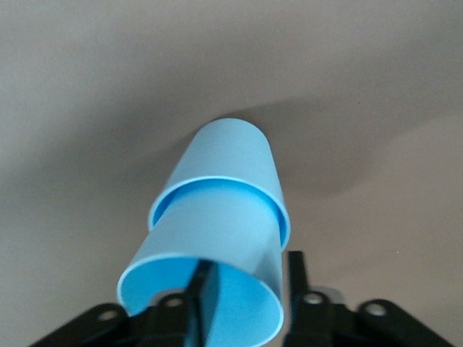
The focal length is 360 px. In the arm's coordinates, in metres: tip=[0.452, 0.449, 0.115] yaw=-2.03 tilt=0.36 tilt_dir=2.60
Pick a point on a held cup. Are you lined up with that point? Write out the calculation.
Held cup: pixel (220, 260)
Spot straight below the gripper: (265, 146)
Error right in the picture ≈ -0.010 m
Error up in the picture ≈ 0.025 m (measured in the arm's xy plane; from this camera angle, the point appears below the landing spot)
Picture right, in the arm's axes = (cos(yaw), sin(yaw)) = (cos(-2.03), sin(-2.03)) = (-0.443, -0.896)
Picture up, in the arm's axes = (-sin(yaw), cos(yaw)) = (0.896, -0.443)
Move = error right × picture right + error up × picture up = -0.010 × (-0.443, -0.896) + 0.025 × (0.896, -0.443) = (0.027, -0.002) m
Goal = tip + move = (0.452, 0.449) + (0.027, -0.002) = (0.479, 0.447) m
Length of the move = √(0.027² + (-0.002)²) = 0.027 m
Lined up (within 0.02 m)? 0.027 ≥ 0.02, so no
